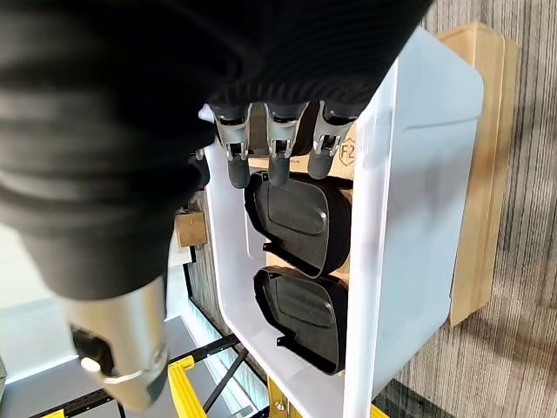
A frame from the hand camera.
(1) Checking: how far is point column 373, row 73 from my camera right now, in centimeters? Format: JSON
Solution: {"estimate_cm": 6.9}
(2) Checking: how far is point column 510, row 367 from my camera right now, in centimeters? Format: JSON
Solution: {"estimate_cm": 52.3}
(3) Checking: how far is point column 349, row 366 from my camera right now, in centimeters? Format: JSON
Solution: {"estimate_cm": 31.3}
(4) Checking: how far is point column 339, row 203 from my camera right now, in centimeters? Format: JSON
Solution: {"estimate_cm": 33.8}
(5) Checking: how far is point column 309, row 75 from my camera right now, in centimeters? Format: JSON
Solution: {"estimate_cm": 6.6}
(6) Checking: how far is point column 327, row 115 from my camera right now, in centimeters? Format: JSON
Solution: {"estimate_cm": 11.3}
